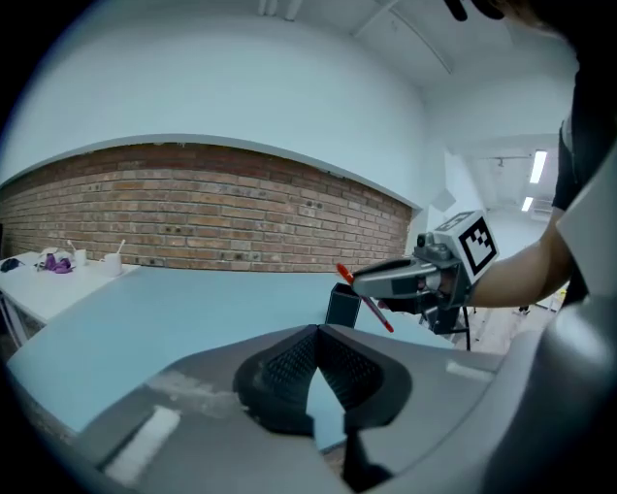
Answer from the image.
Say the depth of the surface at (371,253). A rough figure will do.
1100 mm
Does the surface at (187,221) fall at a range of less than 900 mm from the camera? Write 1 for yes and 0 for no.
1
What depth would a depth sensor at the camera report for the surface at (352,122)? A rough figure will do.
729 mm
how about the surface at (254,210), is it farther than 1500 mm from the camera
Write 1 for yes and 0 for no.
0
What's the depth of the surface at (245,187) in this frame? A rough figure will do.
700 mm
